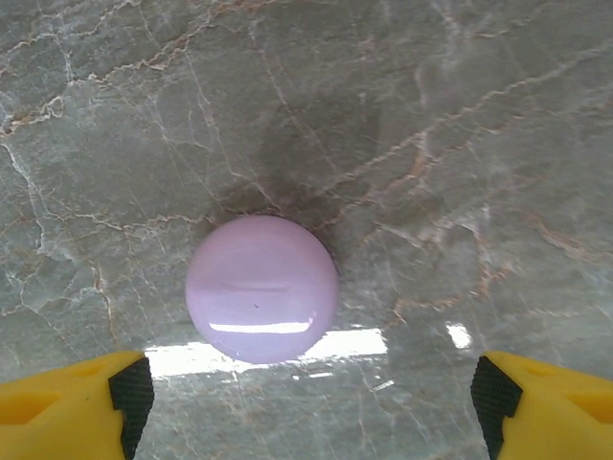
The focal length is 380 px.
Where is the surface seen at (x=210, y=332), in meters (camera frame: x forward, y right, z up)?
(0.118, -0.032, -0.033)

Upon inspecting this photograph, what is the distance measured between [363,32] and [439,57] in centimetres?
2.4

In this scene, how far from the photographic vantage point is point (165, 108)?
0.120 m

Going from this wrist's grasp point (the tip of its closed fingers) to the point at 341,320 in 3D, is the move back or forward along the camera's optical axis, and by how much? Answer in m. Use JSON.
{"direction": "forward", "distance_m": 0.042}

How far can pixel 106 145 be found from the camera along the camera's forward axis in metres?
0.124

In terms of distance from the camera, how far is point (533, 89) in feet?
0.372

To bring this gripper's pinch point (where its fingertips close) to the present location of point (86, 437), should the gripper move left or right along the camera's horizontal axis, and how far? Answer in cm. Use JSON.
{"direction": "left", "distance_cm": 4.1}

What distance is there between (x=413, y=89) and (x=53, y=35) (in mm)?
114

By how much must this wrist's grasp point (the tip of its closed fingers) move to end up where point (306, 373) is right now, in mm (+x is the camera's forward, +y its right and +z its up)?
(49, -2, -20)

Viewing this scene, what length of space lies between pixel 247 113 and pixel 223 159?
1.7 cm

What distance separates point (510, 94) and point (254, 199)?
0.087 metres

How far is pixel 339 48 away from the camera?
0.372ft

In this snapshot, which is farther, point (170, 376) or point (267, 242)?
point (170, 376)

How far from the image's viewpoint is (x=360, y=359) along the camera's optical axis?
0.458ft

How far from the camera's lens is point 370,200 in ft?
0.408

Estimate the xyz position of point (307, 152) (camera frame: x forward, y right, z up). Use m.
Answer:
(0.122, -0.001, 0.024)

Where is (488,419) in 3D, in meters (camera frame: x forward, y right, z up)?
(0.085, 0.041, -0.044)

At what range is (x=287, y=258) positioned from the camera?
4.33 inches

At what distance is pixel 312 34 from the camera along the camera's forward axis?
11.3cm

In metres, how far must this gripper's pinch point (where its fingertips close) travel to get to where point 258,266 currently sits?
0.033

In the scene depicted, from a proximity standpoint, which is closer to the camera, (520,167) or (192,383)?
(520,167)

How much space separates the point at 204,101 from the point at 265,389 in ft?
0.354

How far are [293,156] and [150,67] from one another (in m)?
0.053

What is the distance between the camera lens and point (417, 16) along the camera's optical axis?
0.361 ft

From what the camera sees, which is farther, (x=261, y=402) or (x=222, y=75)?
(x=261, y=402)
